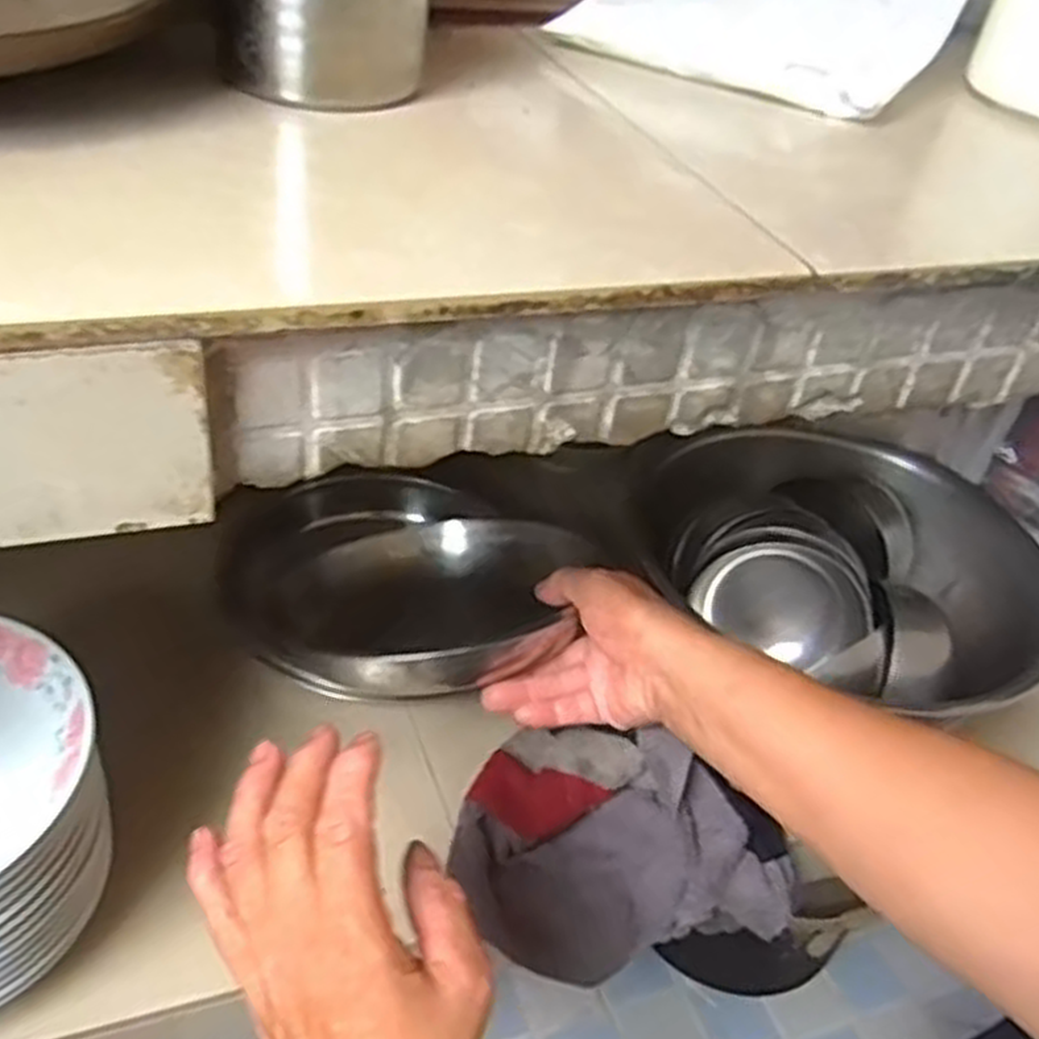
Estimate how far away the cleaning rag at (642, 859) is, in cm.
54.7
